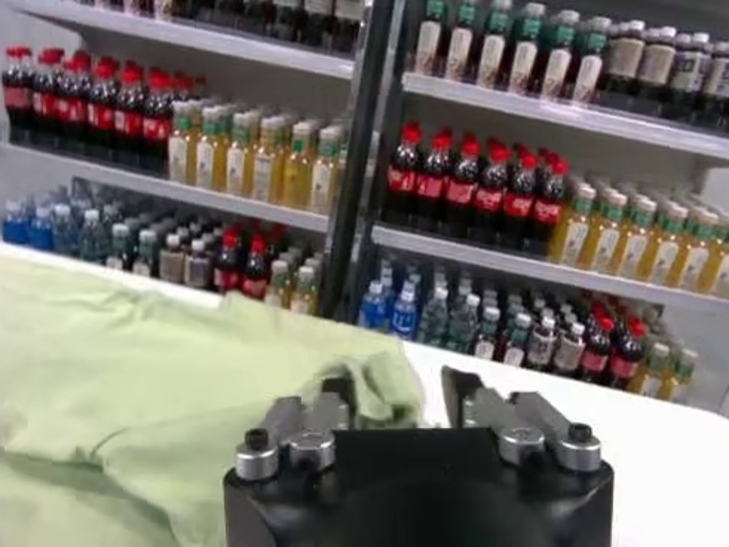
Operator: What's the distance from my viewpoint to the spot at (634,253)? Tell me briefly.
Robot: The estimated depth of the spot at (634,253) from the camera is 112.2 centimetres.
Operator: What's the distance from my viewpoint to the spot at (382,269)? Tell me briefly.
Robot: The estimated depth of the spot at (382,269) from the camera is 136.1 centimetres.
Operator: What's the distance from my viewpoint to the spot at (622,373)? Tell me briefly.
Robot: The estimated depth of the spot at (622,373) from the camera is 118.3 centimetres.
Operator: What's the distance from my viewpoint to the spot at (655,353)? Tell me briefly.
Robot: The estimated depth of the spot at (655,353) from the camera is 116.3 centimetres.
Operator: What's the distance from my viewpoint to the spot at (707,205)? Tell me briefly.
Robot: The estimated depth of the spot at (707,205) from the camera is 120.5 centimetres.
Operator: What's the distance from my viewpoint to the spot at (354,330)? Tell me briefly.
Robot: The estimated depth of the spot at (354,330) from the camera is 47.6 centimetres.
